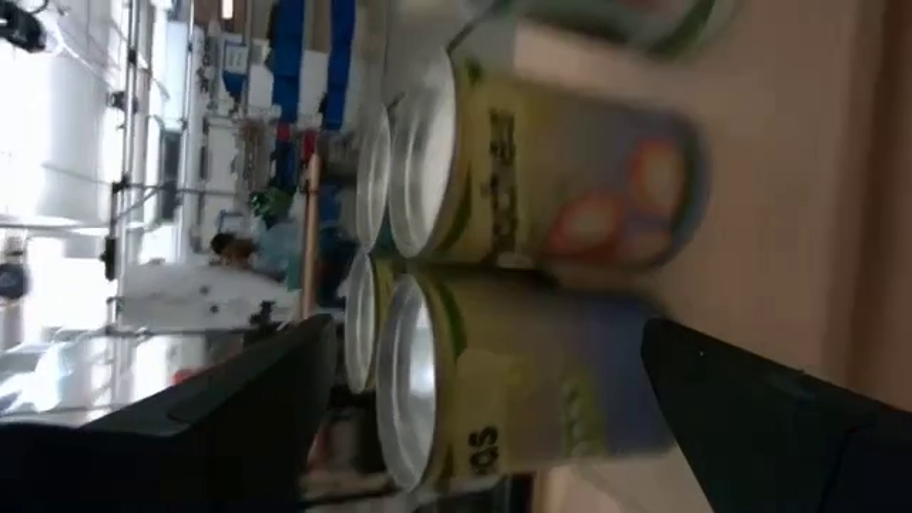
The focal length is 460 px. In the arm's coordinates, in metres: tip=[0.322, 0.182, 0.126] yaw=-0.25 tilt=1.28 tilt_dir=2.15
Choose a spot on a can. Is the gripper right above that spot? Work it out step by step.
Can: at (546, 177)
Where the gripper would land: (844, 364)
Gap right in the image: about 0.001 m
Gap up in the image: about 0.048 m
Image right, in the arm's axes = (cos(yaw), sin(yaw)) = (cos(-0.25), sin(-0.25)) = (0.969, -0.247)
Image up, in the arm's axes = (-sin(yaw), cos(yaw)) = (0.247, 0.969)
Move = gap right * image right + gap up * image up = 0.001 * (0.969, -0.247) + 0.048 * (0.247, 0.969) = (0.013, 0.046) m
Goal = tip + move = (0.322, 0.182) + (0.013, 0.046) = (0.335, 0.228) m
Distance to move = sqrt(0.013^2 + 0.046^2) = 0.048 m
Lined up (within 0.02 m)? 0.048 >= 0.02, so no
